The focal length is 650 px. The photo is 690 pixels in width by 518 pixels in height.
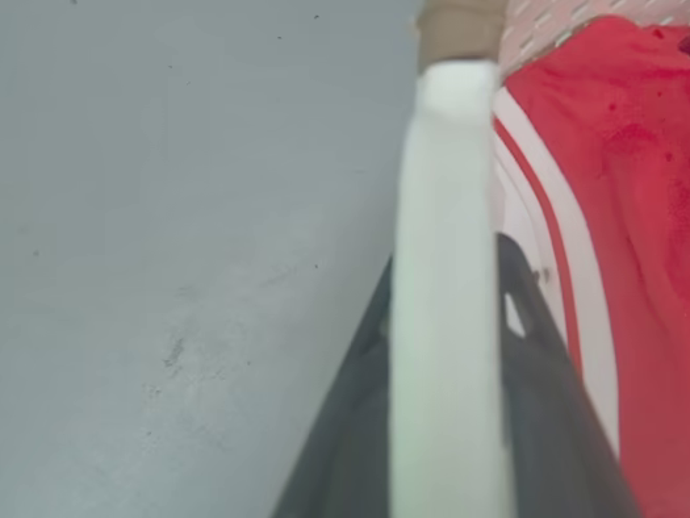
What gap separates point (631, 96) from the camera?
19.9 centimetres

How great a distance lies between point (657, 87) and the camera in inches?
7.71

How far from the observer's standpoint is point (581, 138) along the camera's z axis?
0.202m

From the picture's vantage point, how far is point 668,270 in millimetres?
197

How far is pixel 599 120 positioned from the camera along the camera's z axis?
0.202 metres

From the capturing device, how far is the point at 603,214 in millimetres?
199

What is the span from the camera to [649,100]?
0.198 m
